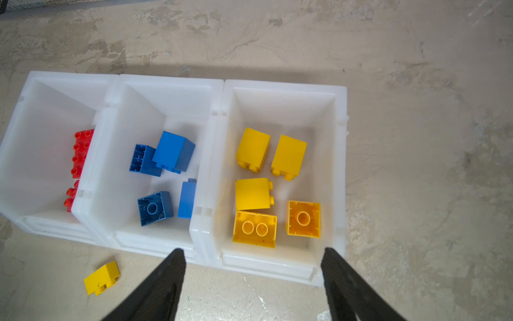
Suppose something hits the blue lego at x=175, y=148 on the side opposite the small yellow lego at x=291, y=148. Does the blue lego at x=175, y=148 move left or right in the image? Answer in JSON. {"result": "right"}
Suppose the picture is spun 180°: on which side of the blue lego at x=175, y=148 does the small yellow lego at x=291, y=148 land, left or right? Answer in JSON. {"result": "left"}
